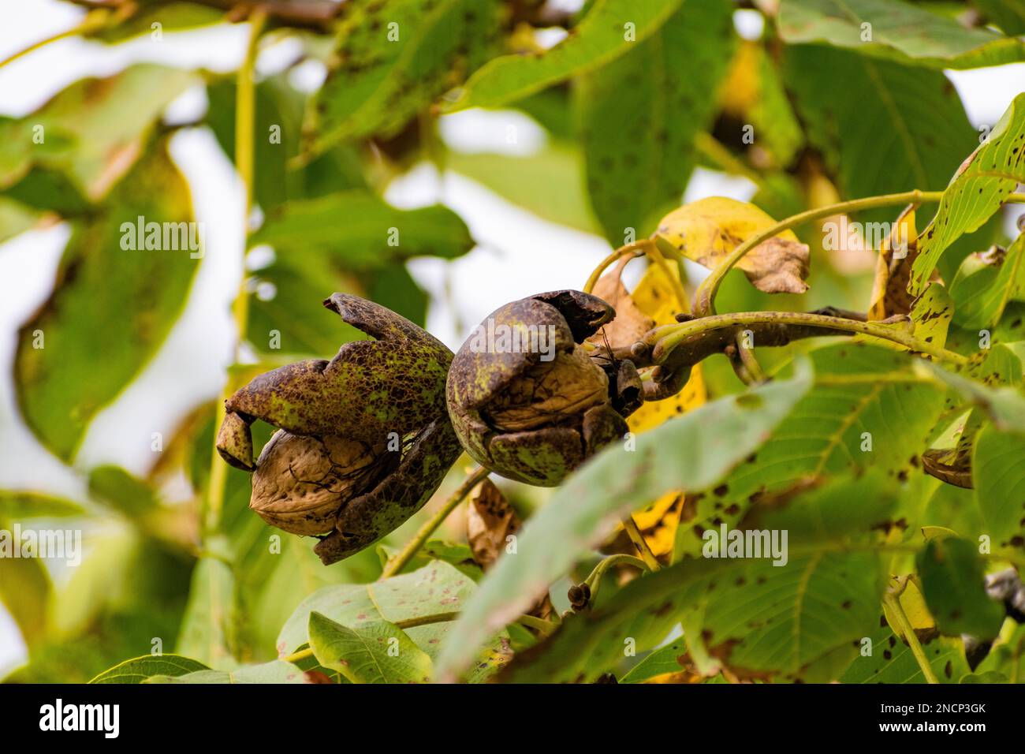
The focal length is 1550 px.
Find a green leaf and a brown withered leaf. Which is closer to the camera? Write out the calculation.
Green leaf: at (747, 597), depth ≈ 29.7 cm
Brown withered leaf: at (728, 233), depth ≈ 36.3 cm
Compare the depths: 29.7 < 36.3
Closer: green leaf
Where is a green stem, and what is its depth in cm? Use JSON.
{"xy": [243, 296], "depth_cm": 48.4}
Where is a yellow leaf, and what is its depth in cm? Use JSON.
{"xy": [663, 314], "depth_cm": 39.4}
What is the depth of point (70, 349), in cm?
52.8
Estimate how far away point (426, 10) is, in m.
0.477
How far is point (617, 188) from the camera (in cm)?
53.0
